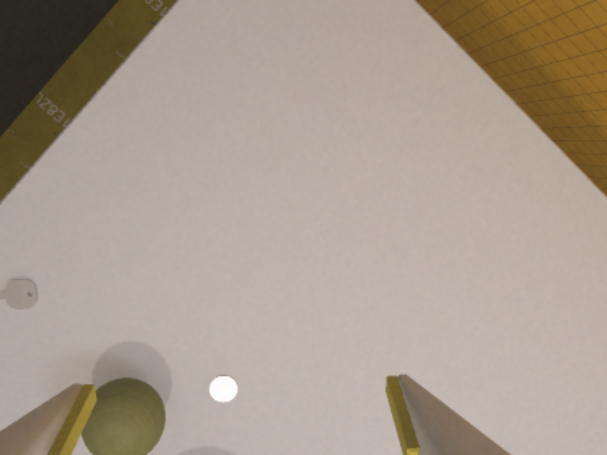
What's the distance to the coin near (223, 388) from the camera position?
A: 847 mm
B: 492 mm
B

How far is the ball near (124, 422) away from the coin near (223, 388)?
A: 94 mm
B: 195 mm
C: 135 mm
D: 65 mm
A

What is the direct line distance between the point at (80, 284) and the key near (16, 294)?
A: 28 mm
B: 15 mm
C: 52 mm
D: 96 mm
C

